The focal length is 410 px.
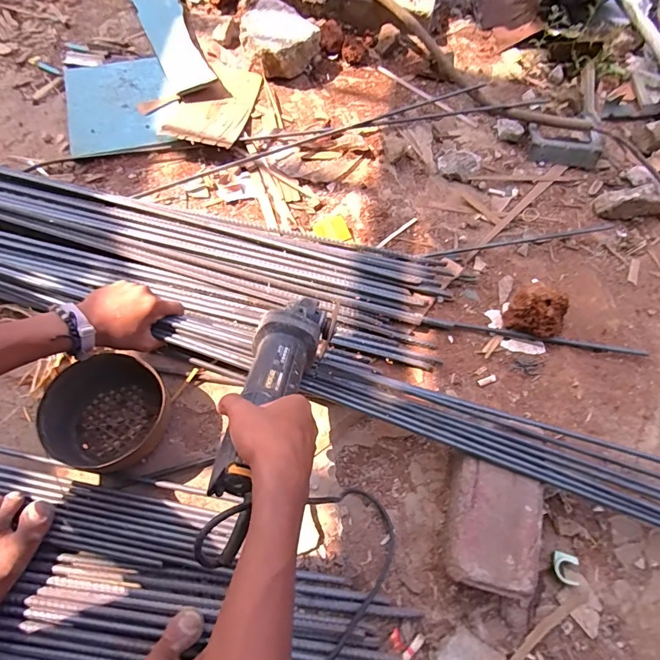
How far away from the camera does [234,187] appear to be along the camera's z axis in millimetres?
710

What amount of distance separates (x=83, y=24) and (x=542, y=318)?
1050 millimetres

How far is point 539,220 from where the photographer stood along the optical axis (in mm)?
704

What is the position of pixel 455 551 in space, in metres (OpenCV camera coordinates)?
(0.143, 0.252, 0.462)

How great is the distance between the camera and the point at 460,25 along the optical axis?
0.872m

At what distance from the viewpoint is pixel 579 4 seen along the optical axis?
78.7cm

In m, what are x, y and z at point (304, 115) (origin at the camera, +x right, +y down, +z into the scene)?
(-0.050, -0.415, 0.787)

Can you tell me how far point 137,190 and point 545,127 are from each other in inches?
29.81

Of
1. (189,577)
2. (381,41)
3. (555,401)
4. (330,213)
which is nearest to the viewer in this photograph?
(189,577)

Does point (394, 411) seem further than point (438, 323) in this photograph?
No

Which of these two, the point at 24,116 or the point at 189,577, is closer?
the point at 189,577

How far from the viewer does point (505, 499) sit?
1.554ft

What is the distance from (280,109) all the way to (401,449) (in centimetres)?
66.6

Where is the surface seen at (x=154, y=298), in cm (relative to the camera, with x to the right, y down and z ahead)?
(-22.1, -3.9, 51.0)

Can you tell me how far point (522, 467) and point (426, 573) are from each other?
0.582ft

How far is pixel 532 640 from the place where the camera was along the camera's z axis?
47.0 centimetres

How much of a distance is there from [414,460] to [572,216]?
1.670ft

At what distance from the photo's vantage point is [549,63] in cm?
83.2

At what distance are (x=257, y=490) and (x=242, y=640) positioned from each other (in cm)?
8.7

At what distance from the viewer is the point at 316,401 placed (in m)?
0.567

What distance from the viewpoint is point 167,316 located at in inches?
20.92

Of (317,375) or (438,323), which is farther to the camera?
(438,323)

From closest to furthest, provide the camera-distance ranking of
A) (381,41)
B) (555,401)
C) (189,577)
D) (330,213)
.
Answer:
(189,577) → (555,401) → (330,213) → (381,41)
